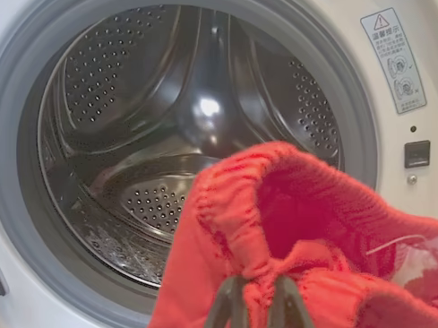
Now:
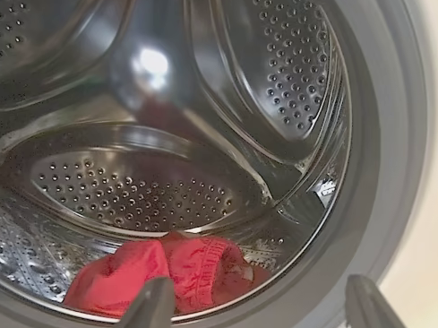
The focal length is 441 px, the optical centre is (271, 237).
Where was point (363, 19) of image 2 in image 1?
[316, 66]
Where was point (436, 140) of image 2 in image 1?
[381, 137]
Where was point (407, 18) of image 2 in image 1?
[344, 62]
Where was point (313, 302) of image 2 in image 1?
hidden
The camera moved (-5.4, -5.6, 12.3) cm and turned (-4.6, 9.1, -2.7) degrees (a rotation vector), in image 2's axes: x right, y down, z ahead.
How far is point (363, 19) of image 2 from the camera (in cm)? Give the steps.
In image 1: (316, 66)
Lens distortion: small
With the camera's turn undone = (316, 66) rotated by (4.6, -9.1, 2.7) degrees = (255, 26)
Disparity in x = 255 - 363 = -108 px
Pixels from centre = 255 - 271 = -16 px
Depth = (focal length × move right - pixels from centre × move ahead) / disparity = (441 × (-5.4) - (-16) × 12.3) / (-108) = (-2381.4 - (-196.8)) / (-108) = -2184.6 / (-108) = 20.2 cm
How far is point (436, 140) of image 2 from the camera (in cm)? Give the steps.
In image 1: (381, 137)
Lens distortion: small
With the camera's turn undone = (381, 137) rotated by (4.6, -9.1, 2.7) degrees = (316, 106)
Disparity in x = 316 - 436 = -120 px
Pixels from centre = 316 - 271 = 45 px
Depth = (focal length × move right - pixels from centre × move ahead) / disparity = (441 × (-5.4) - 45 × 12.3) / (-120) = (-2381.4 - 553.5) / (-120) = -2934.9 / (-120) = 24.5 cm
